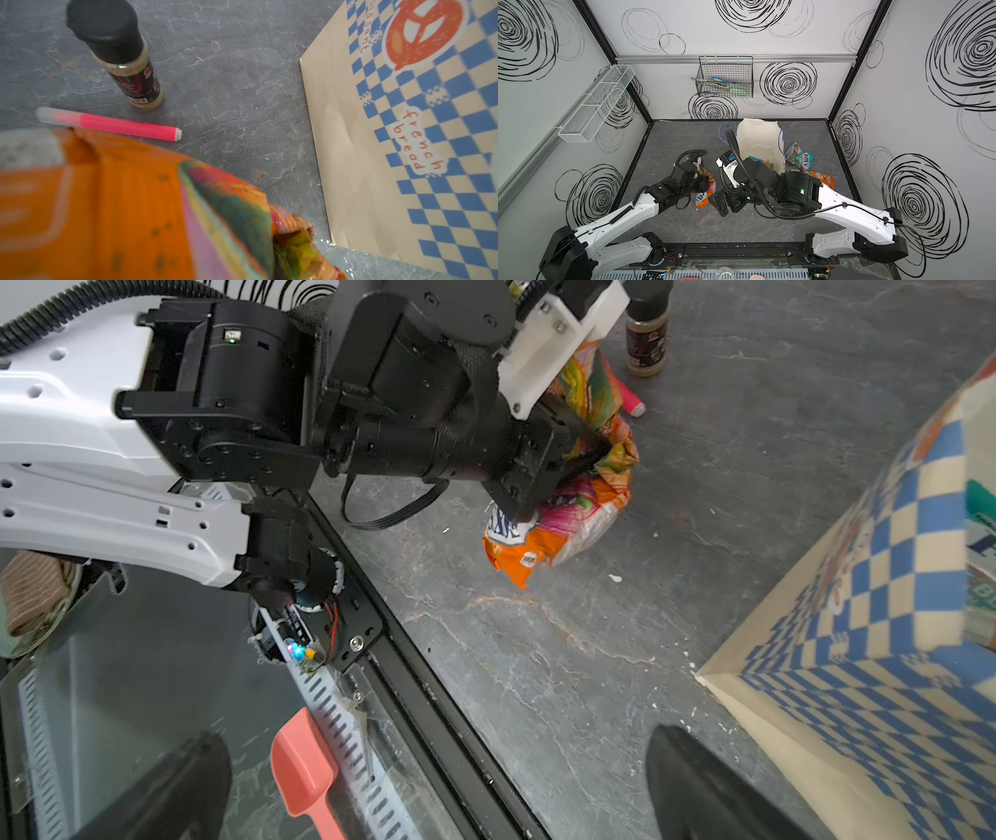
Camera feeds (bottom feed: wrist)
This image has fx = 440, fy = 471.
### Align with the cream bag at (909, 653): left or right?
right

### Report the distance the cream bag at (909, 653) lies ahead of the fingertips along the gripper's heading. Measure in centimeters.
about 3.6 cm

